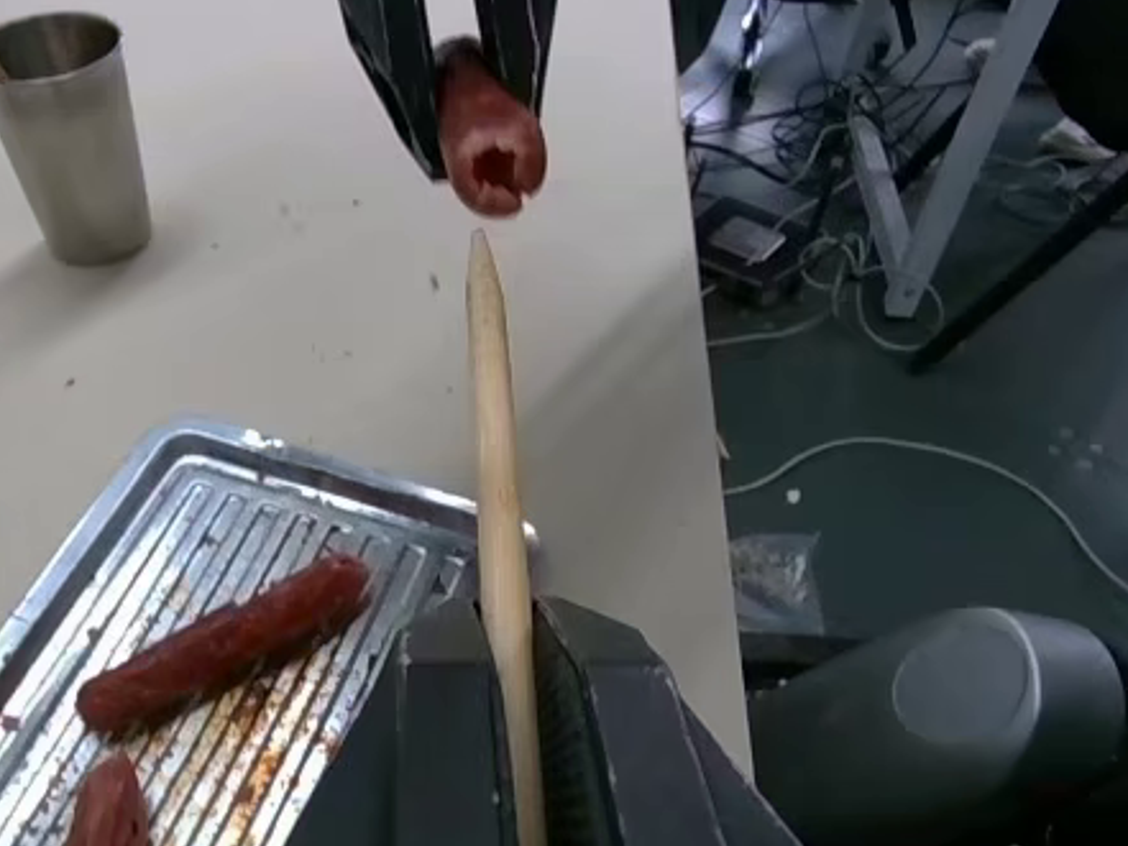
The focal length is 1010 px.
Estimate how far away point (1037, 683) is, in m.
0.39
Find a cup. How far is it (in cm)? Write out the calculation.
Position in the image: (60, 131)
Opposite edges: (7, 151), (133, 128)
Apparent size = √((133 − 7)² + (151 − 128)²) = 128 px
Real size ≈ 5.0 cm
Depth = focal length × real size / apparent size = 1010 × 5.0 / 128 = 39.5 cm
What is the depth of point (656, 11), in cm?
59.0
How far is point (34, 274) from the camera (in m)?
0.45
